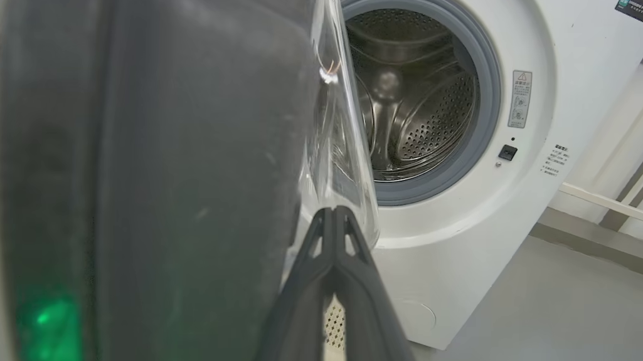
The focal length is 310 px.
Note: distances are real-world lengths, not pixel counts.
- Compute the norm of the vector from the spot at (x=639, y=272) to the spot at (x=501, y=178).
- 1303 millimeters
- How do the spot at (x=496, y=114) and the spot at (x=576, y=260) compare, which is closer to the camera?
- The spot at (x=496, y=114)
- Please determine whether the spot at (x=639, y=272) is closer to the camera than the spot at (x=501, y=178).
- No
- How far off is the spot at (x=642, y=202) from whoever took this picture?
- 1166 millimeters
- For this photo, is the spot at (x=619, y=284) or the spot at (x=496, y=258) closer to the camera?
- The spot at (x=496, y=258)
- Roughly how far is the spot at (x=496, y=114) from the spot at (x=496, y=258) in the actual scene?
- 246 millimeters
